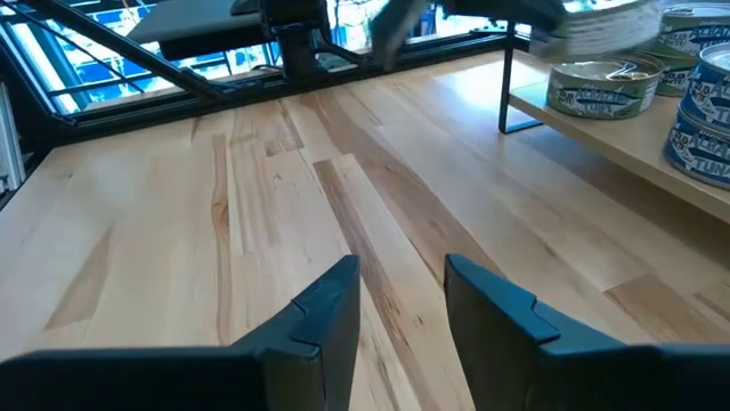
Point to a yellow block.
Not in view
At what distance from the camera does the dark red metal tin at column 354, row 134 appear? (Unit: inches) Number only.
No dark red metal tin in this image
